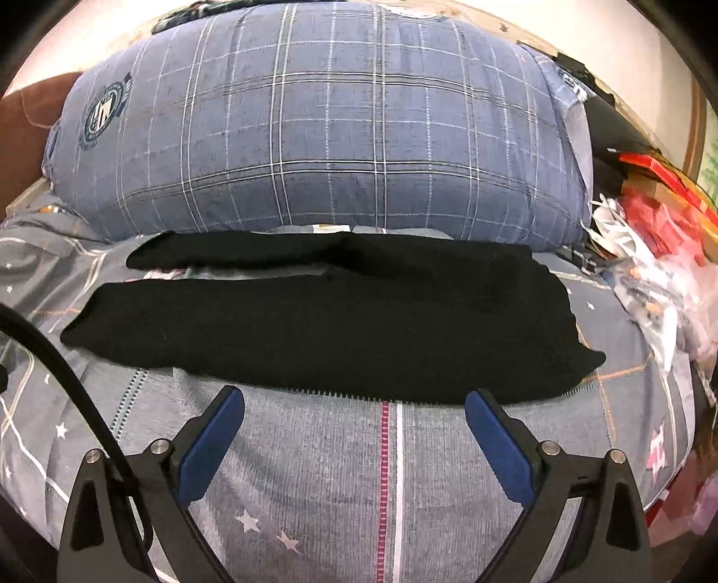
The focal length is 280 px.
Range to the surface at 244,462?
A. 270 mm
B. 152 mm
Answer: B. 152 mm
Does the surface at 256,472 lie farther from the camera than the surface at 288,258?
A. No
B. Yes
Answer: A. No
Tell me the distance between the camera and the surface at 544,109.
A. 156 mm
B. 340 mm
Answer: B. 340 mm
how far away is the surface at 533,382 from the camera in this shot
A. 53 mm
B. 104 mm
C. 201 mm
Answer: C. 201 mm
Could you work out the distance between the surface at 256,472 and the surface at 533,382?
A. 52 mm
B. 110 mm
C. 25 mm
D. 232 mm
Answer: D. 232 mm
